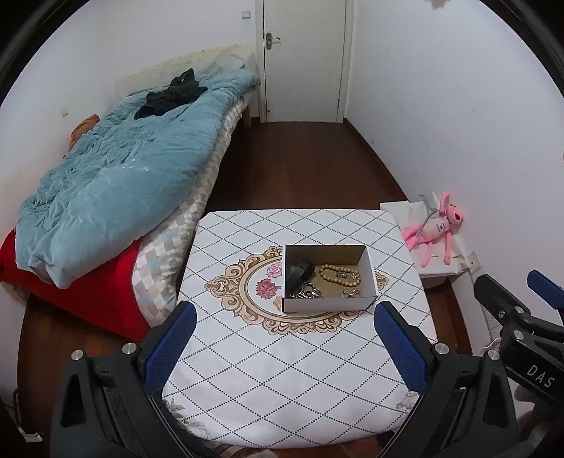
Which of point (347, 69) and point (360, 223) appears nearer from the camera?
point (360, 223)

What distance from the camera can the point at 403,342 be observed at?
7.6cm

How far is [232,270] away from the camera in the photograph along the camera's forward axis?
0.482 meters

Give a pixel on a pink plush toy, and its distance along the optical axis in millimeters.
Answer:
[437,229], 789 millimeters

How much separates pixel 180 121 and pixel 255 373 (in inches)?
39.80

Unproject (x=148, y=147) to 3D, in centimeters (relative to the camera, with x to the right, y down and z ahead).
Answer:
(-43.9, -30.0, 55.9)

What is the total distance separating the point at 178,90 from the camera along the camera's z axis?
110.1 centimetres

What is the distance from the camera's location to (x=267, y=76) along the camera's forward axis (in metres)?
1.711

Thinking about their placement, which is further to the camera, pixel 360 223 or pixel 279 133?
pixel 279 133

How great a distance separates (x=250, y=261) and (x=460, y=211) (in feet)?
2.946

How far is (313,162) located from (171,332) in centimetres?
166.2

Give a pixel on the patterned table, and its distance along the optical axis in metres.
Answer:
(275, 381), 0.332 metres

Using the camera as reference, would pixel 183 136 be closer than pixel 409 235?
Yes

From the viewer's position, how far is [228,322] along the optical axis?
404 millimetres

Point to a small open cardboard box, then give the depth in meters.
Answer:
(330,303), 0.381 meters

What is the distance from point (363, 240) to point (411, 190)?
2.956 ft

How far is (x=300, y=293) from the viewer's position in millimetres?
439

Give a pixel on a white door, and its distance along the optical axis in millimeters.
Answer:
[303, 60], 1581 millimeters

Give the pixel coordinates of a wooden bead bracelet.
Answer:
(340, 275)

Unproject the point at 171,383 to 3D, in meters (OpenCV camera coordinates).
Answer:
(-0.218, 0.280, 0.311)

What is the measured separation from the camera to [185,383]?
12.43 inches

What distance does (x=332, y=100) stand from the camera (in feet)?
6.380

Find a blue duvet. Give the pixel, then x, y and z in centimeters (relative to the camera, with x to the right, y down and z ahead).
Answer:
(116, 190), at (-42.3, -12.4, 42.0)
